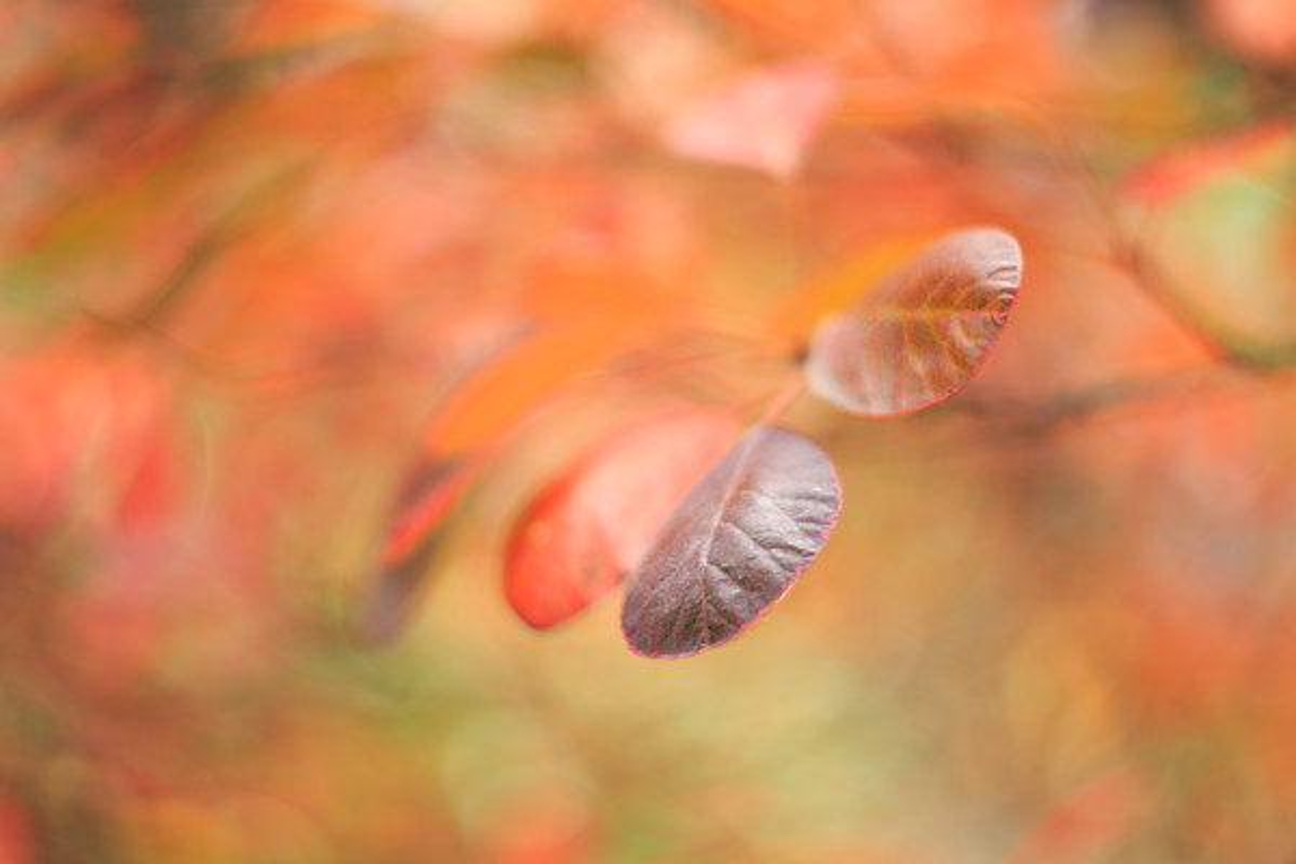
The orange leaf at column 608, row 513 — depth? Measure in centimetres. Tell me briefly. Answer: Roughly 29 centimetres.
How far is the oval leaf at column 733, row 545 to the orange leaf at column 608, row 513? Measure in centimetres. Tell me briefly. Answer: 5 centimetres or so.
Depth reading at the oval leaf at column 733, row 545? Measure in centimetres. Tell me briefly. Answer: 25 centimetres or so.
